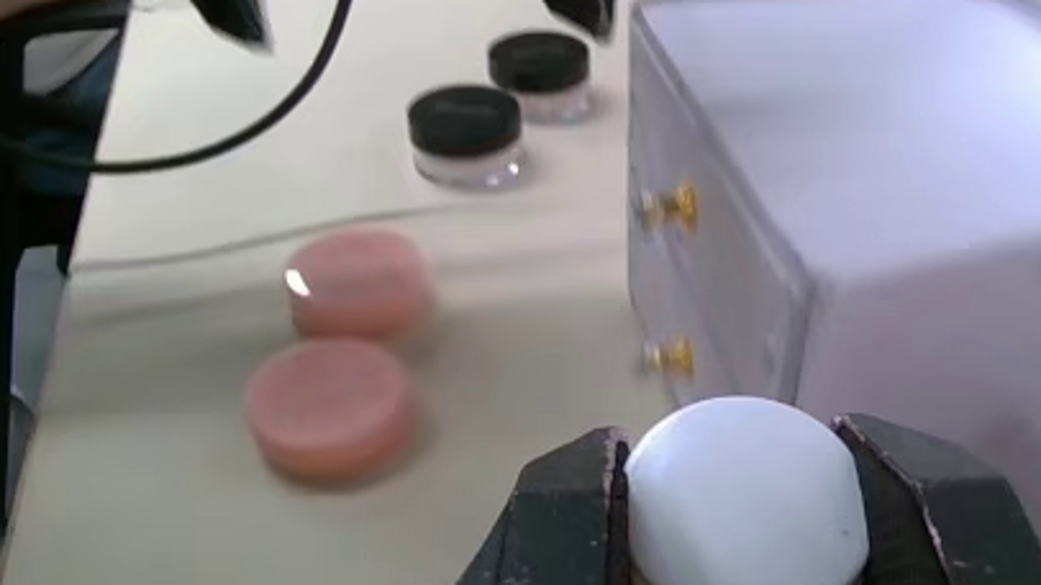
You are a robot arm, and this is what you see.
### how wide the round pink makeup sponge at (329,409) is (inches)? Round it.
Approximately 2 inches.

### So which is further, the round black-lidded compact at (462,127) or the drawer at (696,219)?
The round black-lidded compact.

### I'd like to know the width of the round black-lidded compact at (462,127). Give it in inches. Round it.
Approximately 2 inches.

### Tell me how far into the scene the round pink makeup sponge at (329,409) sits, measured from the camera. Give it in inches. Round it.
Approximately 13 inches.

